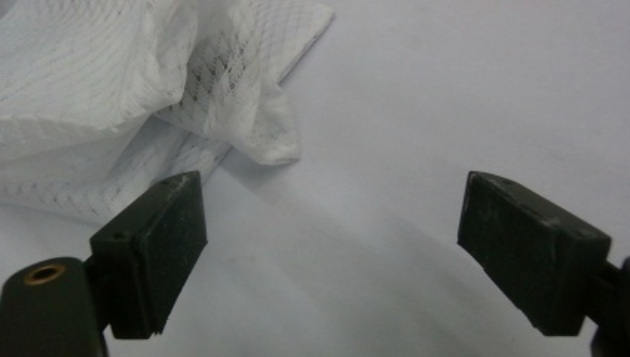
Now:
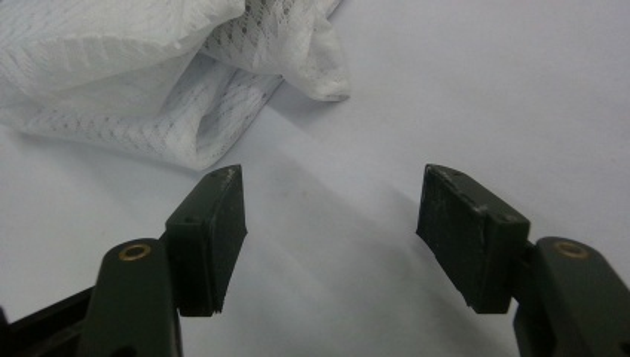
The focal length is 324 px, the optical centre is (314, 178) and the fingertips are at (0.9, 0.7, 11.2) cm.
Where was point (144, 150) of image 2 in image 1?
[89, 216]
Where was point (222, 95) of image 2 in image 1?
[174, 157]
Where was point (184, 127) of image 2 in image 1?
[132, 193]
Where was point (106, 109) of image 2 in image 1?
[48, 177]
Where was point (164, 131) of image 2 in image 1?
[109, 197]
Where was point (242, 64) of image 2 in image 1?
[194, 129]
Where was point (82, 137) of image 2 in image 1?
[22, 201]
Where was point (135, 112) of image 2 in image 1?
[80, 178]
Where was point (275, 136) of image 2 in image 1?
[226, 199]
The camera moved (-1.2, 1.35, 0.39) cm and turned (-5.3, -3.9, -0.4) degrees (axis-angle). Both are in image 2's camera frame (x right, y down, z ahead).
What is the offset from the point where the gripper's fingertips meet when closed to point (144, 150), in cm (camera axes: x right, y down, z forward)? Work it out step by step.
Same point in image 1: (89, 216)
Lens distortion: small
Without the rotation = (89, 216) rotated by (5.3, 3.9, 0.4) degrees = (121, 183)
Parallax in y = 183 - 150 = 33 px
Pixels from centre = 183 - 178 = 5 px
Depth = (focal length * move down - pixels from centre * move ahead) / parallax = (324 * 1.35 - 5 * 0.39) / 33 = (437.4 - 1.95) / 33 = 435.45 / 33 = 13.2 cm
Right of the camera = (x - centre x) * depth / focal length = (144 - 314) * 13.2 / 324 = -6.9 cm
Down from the camera = (y - centre y) * depth / focal length = (150 - 178) * 13.2 / 324 = -1.1 cm
Offset = (right, down, depth) - fingertips = (-6.9, -1.1, 13.2) - (0.9, 0.7, 11.2) = (-7.8, -1.8, 2.0) cm
Would closing now pinch that exact spot? no
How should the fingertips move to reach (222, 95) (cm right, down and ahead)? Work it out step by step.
Same point in image 1: (174, 157)
Lens distortion: small
Without the rotation = (174, 157) rotated by (5.3, 3.9, 0.4) degrees = (198, 127)
Parallax in y = 127 - 95 = 32 px
Pixels from centre = 127 - 178 = -51 px
Depth = (focal length * move down - pixels from centre * move ahead) / parallax = (324 * 1.35 - (-51) * 0.39) / 32 = (437.4 - (-19.89)) / 32 = 457.29 / 32 = 14.3 cm
Right of the camera = (x - centre x) * depth / focal length = (222 - 314) * 14.3 / 324 = -4.1 cm
Down from the camera = (y - centre y) * depth / focal length = (95 - 178) * 14.3 / 324 = -3.7 cm
Offset = (right, down, depth) - fingertips = (-4.1, -3.7, 14.3) - (0.9, 0.7, 11.2) = (-5.0, -4.4, 3.1) cm
Would closing now pinch that exact spot? no
